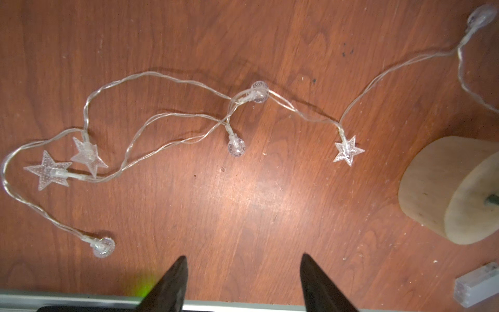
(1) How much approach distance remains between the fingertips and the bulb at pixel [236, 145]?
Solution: 8.6 centimetres
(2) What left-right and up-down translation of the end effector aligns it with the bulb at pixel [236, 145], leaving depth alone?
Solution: left by 0.8 centimetres, up by 2.7 centimetres
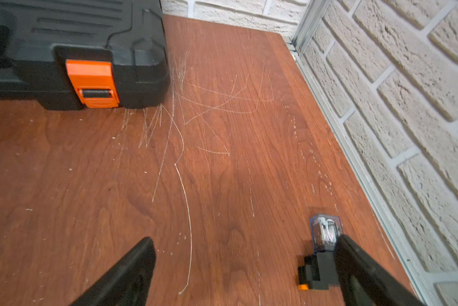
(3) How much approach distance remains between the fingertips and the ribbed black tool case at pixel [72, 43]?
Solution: 12.5 centimetres
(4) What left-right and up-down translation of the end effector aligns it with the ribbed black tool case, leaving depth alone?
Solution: left by 15.5 centimetres, up by 7.8 centimetres
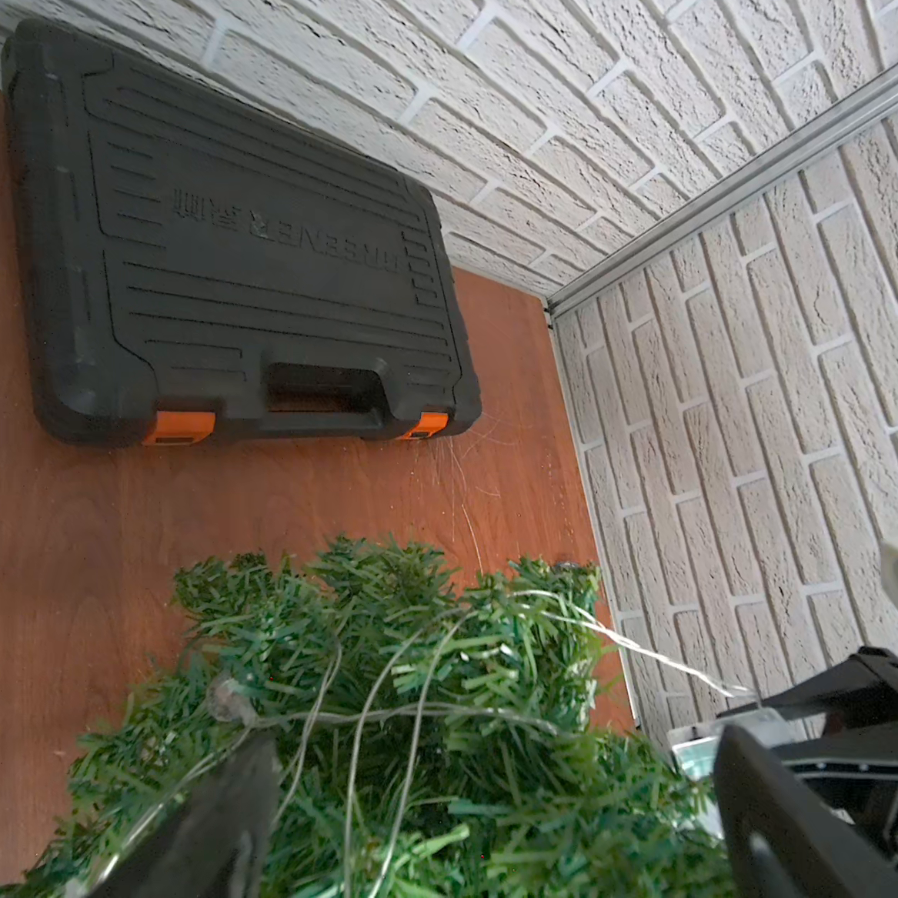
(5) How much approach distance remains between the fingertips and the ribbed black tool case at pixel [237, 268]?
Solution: 35.3 centimetres
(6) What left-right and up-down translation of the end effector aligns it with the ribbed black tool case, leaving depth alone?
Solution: left by 20.2 centimetres, up by 2.5 centimetres
